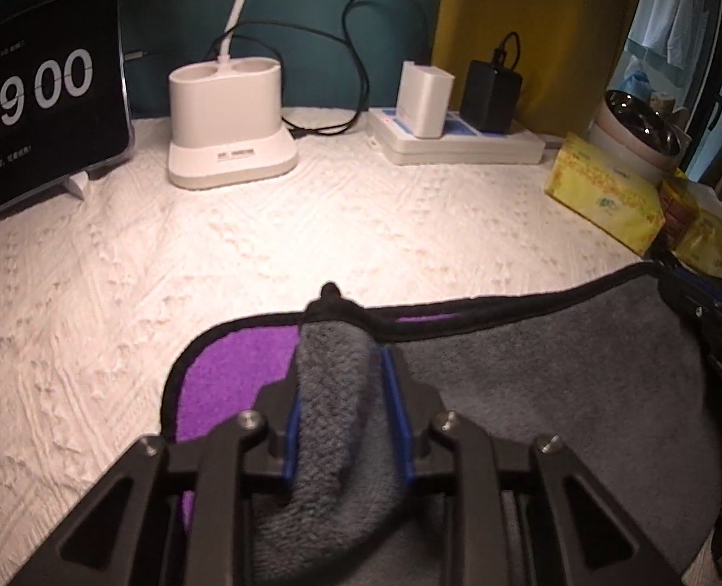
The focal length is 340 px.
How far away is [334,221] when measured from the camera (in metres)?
0.20

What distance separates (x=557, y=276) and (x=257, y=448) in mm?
207

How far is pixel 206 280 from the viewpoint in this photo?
0.521 feet

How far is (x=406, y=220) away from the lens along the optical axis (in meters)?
0.21

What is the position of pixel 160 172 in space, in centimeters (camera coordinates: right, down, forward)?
(-15.4, -9.2, 21.3)

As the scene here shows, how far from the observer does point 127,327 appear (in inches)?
5.24

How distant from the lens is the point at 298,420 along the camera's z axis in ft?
0.27

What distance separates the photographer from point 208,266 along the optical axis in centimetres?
16.5

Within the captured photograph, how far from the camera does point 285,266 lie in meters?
0.17

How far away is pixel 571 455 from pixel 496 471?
22 mm

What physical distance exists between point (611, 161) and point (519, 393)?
0.27 metres

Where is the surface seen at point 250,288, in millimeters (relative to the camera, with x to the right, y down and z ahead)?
(-55, -2, 161)

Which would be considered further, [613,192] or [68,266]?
[613,192]

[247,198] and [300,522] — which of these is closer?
[300,522]

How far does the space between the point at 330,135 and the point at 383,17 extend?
126 mm

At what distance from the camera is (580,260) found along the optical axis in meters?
0.22

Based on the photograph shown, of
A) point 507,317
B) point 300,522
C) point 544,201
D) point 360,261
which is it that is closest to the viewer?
point 300,522

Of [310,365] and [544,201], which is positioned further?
[544,201]

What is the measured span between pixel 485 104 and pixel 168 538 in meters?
0.35

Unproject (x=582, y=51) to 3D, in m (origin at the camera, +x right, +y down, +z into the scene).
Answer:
(0.259, -0.267, 0.243)

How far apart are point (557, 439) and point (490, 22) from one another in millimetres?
375

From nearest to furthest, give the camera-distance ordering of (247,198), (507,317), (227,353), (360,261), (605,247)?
1. (227,353)
2. (507,317)
3. (360,261)
4. (247,198)
5. (605,247)

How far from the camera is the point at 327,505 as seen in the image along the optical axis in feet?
0.24
